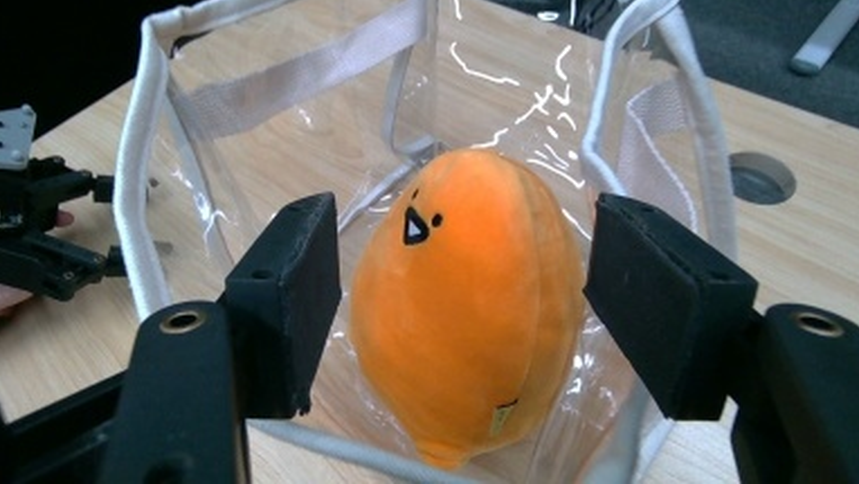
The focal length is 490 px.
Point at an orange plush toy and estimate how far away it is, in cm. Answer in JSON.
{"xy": [477, 316], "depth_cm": 18.8}
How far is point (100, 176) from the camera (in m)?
0.387
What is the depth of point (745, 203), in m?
0.335
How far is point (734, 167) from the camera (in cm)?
35.4
